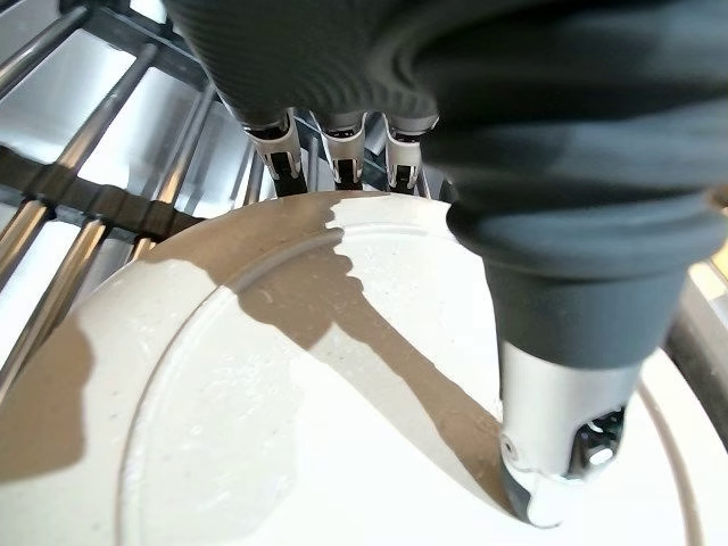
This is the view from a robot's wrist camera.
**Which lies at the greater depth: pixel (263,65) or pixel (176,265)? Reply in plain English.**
Between pixel (263,65) and pixel (176,265), the object deeper in the scene is pixel (176,265).

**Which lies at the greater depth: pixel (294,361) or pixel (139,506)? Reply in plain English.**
Between pixel (294,361) and pixel (139,506), the object deeper in the scene is pixel (294,361).

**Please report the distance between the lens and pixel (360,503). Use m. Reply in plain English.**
Seen from the camera, pixel (360,503) lies at a depth of 0.097 m.

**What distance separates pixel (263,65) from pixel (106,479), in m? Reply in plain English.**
The 3D distance between pixel (263,65) and pixel (106,479) comes to 0.097 m.

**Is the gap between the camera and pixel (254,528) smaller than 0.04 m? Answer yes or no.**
No

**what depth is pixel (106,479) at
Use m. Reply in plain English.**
In this image, the depth of pixel (106,479) is roughly 0.081 m.

